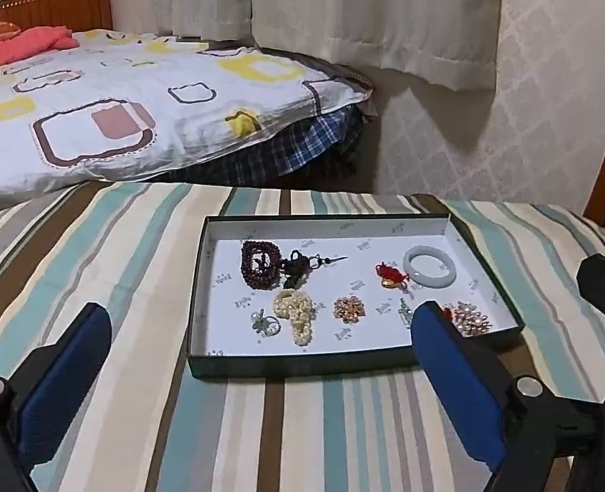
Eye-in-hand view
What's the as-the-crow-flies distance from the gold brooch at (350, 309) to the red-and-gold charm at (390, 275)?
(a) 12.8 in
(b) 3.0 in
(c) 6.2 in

b

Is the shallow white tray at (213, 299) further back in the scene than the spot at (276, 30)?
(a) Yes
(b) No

b

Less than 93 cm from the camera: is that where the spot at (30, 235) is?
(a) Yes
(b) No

a

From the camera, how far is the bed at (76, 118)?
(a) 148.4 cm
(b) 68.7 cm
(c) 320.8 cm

b

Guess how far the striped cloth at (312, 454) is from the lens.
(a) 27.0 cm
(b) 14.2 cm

a

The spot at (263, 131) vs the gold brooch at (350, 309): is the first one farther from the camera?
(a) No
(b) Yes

b

